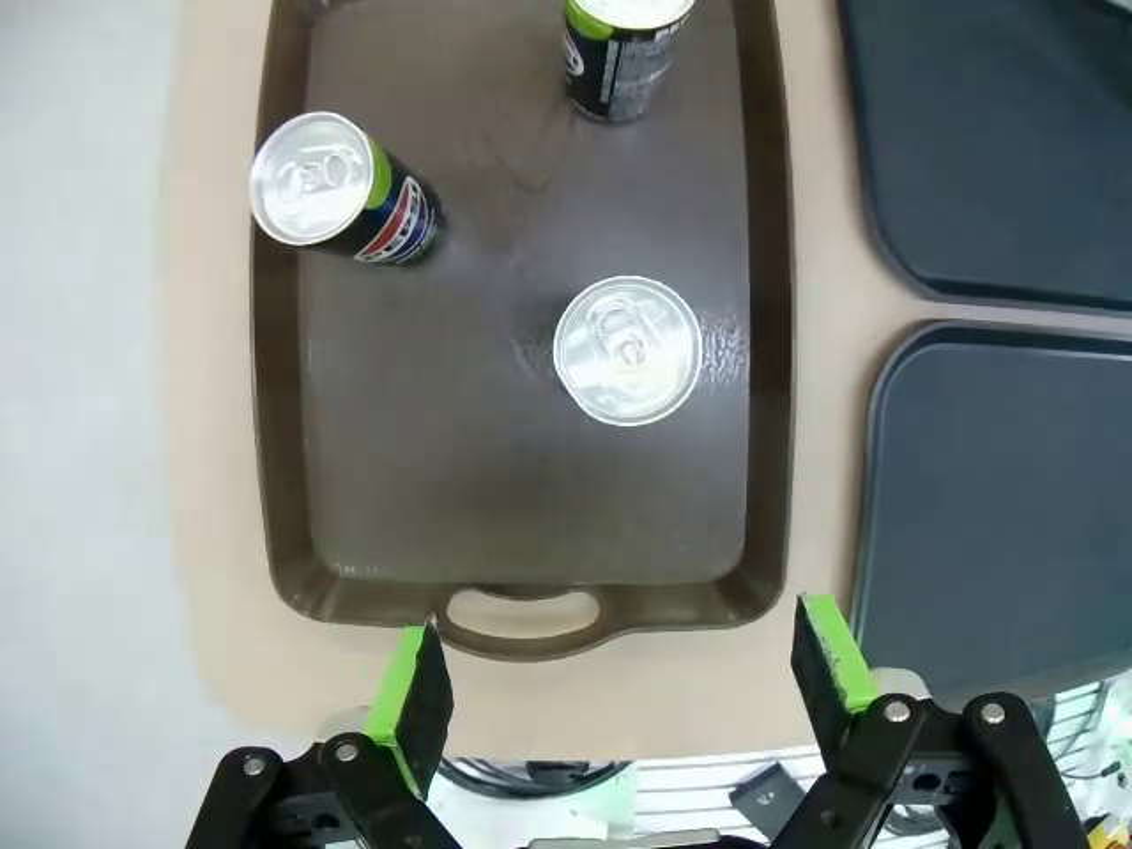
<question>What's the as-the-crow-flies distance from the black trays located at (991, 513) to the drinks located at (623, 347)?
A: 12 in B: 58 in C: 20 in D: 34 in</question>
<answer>A: 12 in</answer>
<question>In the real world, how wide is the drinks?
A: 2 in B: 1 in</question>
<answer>A: 2 in</answer>
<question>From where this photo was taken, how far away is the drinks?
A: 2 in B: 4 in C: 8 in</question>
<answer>C: 8 in</answer>
